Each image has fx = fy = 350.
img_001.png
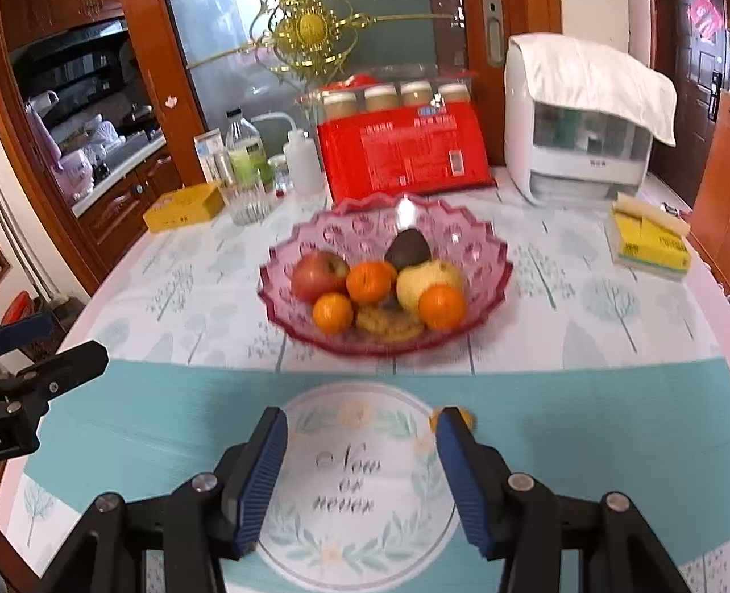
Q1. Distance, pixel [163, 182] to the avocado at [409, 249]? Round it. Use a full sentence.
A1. Going straight from pixel [163, 182] to the avocado at [409, 249] covers 1.75 m.

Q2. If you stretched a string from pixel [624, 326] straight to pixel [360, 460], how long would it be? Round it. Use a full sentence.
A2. distance from pixel [624, 326] to pixel [360, 460] is roughly 0.35 m

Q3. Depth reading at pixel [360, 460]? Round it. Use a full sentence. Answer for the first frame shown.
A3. The estimated depth of pixel [360, 460] from the camera is 0.28 m.

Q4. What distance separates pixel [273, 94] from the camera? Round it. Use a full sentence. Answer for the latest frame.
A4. Along the camera's viewing axis, pixel [273, 94] is 0.66 m out.

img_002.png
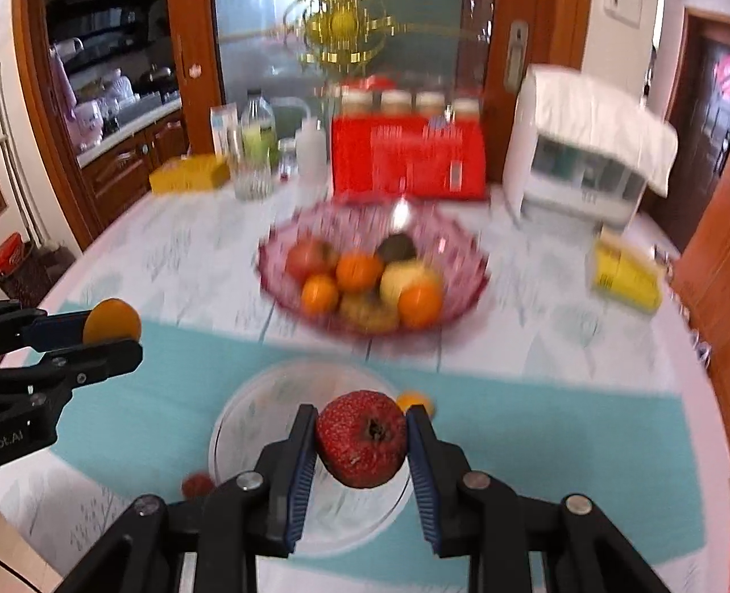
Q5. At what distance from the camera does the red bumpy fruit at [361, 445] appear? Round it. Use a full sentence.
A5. In this image, the depth of the red bumpy fruit at [361, 445] is roughly 0.10 m.

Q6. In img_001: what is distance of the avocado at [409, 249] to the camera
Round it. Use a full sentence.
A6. The avocado at [409, 249] lies at roughly 0.41 m from the camera.

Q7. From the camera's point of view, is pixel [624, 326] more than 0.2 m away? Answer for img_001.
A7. yes

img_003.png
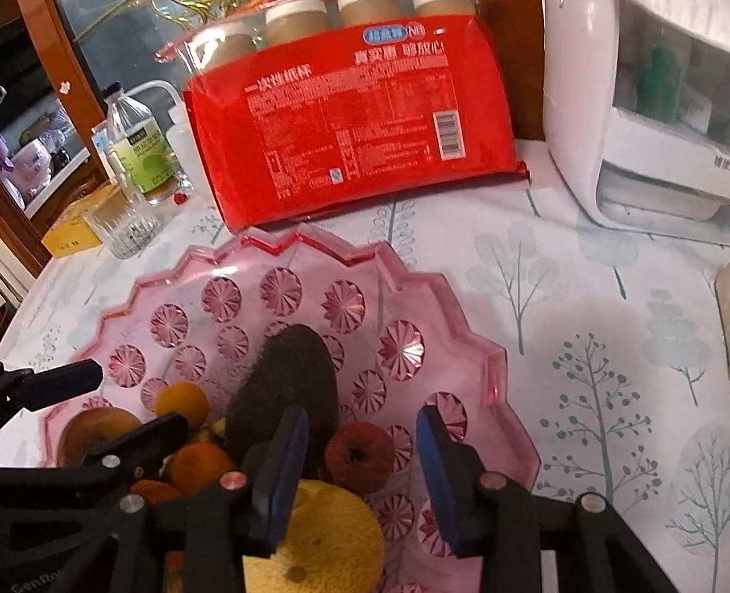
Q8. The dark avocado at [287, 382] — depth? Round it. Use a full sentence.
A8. Measured from the camera, the dark avocado at [287, 382] is 0.15 m away.

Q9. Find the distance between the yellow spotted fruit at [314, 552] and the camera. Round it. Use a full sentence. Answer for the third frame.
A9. The camera's distance to the yellow spotted fruit at [314, 552] comes out to 0.09 m.

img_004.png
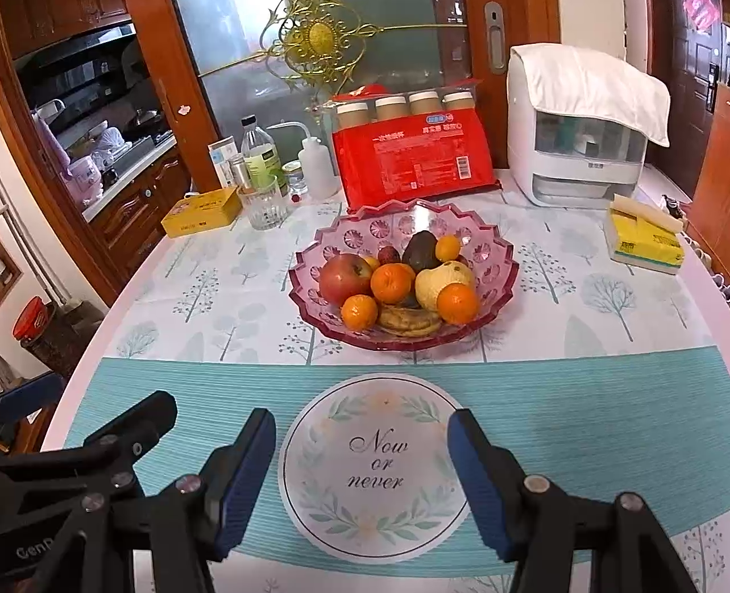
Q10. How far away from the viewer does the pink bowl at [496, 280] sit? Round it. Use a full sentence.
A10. By my estimate, the pink bowl at [496, 280] is 0.39 m from the camera.

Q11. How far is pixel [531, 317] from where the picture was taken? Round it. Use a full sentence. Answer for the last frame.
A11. The range from the camera to pixel [531, 317] is 0.40 m.

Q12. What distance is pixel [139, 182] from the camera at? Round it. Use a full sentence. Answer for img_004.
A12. Pixel [139, 182] is at a depth of 1.40 m.

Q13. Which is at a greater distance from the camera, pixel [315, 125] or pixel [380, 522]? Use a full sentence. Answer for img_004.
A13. Measured from the camera, the farther of pixel [315, 125] and pixel [380, 522] is pixel [315, 125].

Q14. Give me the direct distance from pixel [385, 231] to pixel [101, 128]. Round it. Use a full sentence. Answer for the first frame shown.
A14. Pixel [385, 231] and pixel [101, 128] sit about 1.75 m from each other.

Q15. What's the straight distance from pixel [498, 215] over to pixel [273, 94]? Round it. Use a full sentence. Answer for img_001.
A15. Pixel [498, 215] and pixel [273, 94] are 0.54 m apart.

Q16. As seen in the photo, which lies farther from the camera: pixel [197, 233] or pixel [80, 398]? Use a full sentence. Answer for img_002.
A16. Seen from the camera, of pixel [197, 233] and pixel [80, 398] the further one is pixel [197, 233].

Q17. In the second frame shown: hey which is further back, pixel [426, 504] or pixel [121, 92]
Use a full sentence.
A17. Checking pixel [426, 504] against pixel [121, 92], the farther from the camera turns out to be pixel [121, 92].

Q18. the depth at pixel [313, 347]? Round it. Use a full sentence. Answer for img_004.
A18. The camera sees pixel [313, 347] at a depth of 0.43 m.

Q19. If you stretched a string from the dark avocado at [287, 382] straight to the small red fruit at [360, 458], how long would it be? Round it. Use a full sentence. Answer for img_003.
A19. The direct distance between the dark avocado at [287, 382] and the small red fruit at [360, 458] works out to 0.05 m.

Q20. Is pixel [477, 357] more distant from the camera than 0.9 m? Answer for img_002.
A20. no

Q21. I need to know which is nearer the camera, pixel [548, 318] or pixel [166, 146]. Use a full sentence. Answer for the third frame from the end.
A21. Looking at pixel [548, 318] and pixel [166, 146], the camera sits closer to pixel [548, 318].

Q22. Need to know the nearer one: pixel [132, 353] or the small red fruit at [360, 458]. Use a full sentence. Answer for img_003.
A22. Of the two, pixel [132, 353] and the small red fruit at [360, 458], the one nearest the camera is the small red fruit at [360, 458].

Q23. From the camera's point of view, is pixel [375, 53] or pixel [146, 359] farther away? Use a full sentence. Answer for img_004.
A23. Measured from the camera, the farther of pixel [146, 359] and pixel [375, 53] is pixel [375, 53].

